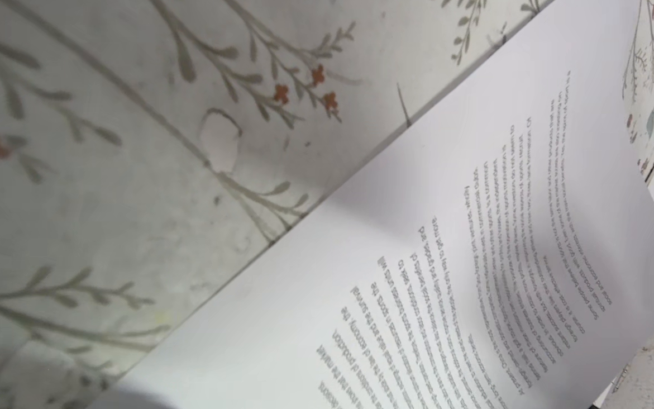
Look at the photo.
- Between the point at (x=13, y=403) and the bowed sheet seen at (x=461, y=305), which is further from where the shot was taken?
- The bowed sheet seen at (x=461, y=305).
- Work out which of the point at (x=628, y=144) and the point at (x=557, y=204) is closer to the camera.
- The point at (x=557, y=204).
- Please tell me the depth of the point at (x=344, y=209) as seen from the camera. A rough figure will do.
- 0.10 meters.
